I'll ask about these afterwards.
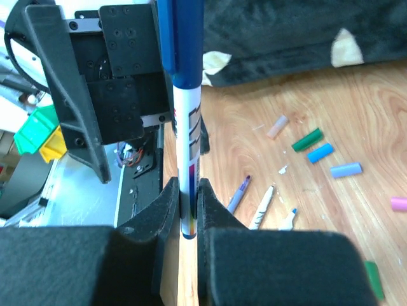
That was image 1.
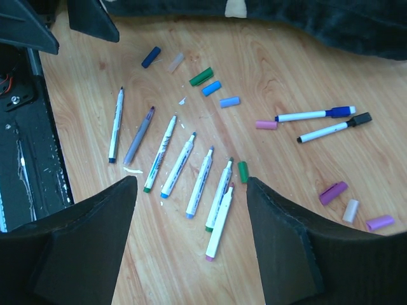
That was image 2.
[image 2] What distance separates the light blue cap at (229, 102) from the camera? That's 38.6 cm.
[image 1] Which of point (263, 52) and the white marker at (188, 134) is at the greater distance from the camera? Farther: point (263, 52)
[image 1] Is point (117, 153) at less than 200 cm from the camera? Yes.
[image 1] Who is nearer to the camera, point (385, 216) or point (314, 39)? point (385, 216)
